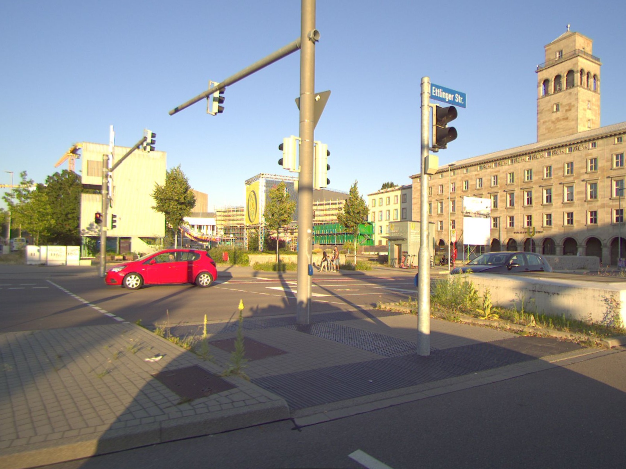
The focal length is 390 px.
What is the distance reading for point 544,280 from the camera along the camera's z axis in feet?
25.4

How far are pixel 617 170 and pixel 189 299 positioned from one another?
2786 inches

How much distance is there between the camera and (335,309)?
8866 millimetres

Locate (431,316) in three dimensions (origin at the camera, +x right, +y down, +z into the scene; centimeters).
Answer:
(239, 160, 776)

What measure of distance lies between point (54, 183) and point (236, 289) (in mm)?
78643

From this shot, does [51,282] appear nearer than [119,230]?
Yes

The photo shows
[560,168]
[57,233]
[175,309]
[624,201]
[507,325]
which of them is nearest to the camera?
[507,325]

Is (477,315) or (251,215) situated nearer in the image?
(477,315)

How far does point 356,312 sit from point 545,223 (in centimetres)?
7298

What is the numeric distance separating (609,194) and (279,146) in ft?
233

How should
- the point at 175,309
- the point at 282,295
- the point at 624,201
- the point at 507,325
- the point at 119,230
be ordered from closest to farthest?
the point at 507,325
the point at 175,309
the point at 282,295
the point at 119,230
the point at 624,201

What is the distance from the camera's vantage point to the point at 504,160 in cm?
7622

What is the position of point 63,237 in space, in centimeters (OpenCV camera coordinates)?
(-4891, 51, 7565)

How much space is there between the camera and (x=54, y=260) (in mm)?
28729

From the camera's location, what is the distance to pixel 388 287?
52.0 feet

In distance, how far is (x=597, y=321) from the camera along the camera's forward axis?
261 inches

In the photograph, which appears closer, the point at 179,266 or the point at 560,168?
the point at 179,266

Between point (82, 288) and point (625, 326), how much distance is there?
614 inches

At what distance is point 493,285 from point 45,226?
60.7 meters

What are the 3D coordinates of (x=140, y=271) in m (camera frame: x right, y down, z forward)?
(-6.18, 1.28, 13.77)

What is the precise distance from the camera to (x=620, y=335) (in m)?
6.01

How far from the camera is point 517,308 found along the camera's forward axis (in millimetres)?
7304

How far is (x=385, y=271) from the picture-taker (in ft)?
93.4
